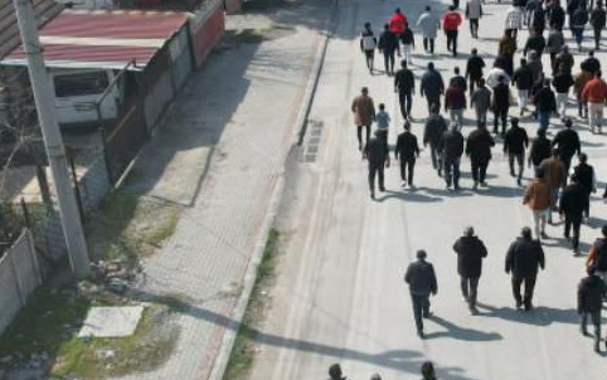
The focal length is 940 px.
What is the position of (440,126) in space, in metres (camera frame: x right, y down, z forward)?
(2.23, -1.04, 15.20)

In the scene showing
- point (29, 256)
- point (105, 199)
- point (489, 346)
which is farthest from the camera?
point (105, 199)

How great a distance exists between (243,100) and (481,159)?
292 inches

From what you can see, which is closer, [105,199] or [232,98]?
[105,199]

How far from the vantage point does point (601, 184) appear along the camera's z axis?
589 inches

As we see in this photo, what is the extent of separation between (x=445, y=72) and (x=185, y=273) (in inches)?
347

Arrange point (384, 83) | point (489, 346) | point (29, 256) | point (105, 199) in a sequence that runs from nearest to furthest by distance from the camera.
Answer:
point (489, 346)
point (29, 256)
point (105, 199)
point (384, 83)

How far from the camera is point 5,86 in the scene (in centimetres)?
1927

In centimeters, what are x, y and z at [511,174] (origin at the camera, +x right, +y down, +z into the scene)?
(350, -26, 1552)

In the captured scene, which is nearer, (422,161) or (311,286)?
(311,286)

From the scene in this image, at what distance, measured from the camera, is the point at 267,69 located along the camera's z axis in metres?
22.4

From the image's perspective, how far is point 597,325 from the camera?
10939 millimetres

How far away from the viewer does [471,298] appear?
39.4 ft

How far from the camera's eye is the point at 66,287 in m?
13.7

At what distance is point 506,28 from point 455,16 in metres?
1.78

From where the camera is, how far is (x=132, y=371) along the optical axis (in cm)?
1177

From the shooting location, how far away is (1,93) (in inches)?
692

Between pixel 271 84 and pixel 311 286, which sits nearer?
pixel 311 286

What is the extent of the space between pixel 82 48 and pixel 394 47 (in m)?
6.25

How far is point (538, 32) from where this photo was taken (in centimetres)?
1953

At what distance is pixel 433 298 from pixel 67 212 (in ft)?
16.7

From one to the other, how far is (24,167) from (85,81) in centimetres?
273

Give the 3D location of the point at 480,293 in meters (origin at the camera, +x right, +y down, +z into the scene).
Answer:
(2.38, 1.40, 12.47)
